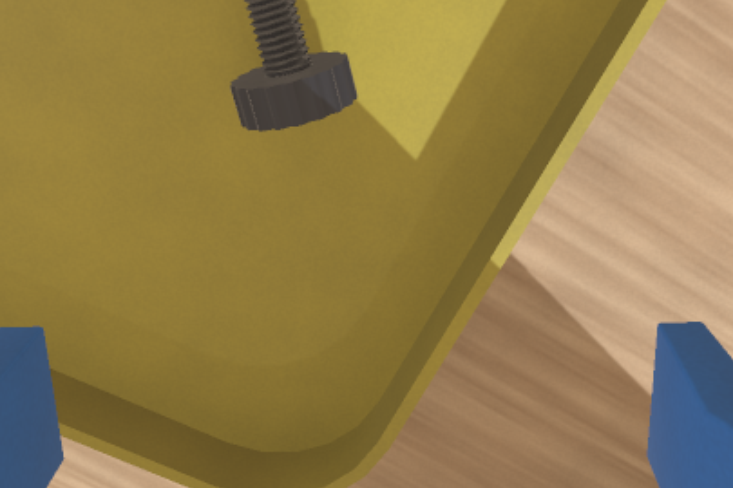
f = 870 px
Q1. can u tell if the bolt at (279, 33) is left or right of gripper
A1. Left

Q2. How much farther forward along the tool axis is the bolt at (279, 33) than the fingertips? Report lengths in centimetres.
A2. About 5.8 centimetres

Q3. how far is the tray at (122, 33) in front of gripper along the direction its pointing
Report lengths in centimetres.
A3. About 7.4 centimetres

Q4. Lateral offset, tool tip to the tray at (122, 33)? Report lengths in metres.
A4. Left by 0.053 metres

